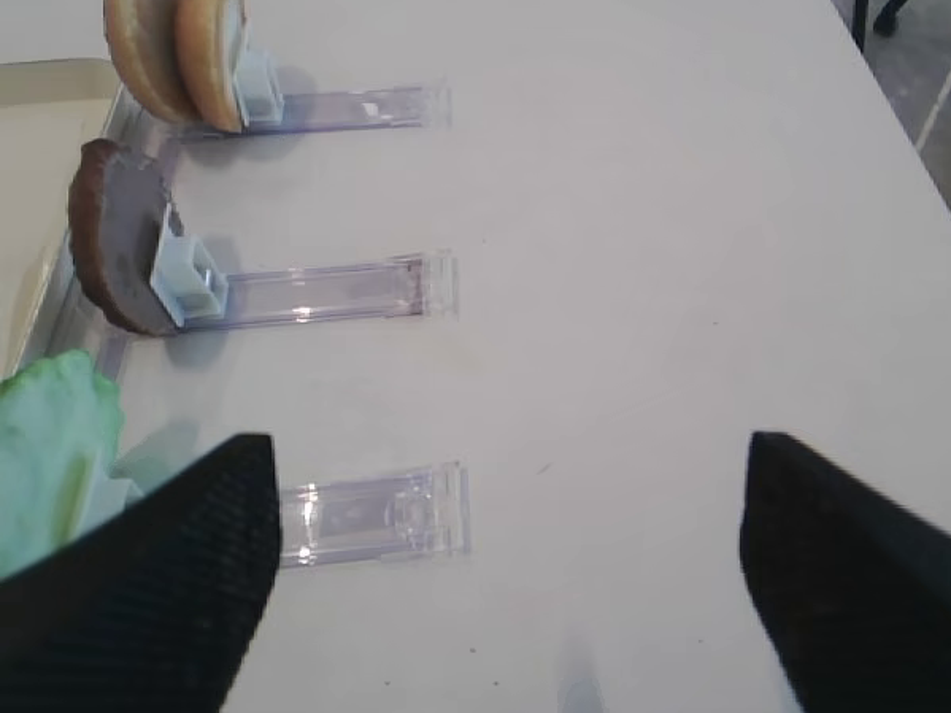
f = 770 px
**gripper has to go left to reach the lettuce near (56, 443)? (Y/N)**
Y

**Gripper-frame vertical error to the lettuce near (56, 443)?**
7.7 centimeters down.

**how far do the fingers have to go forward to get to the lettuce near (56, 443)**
About 14.4 centimeters.

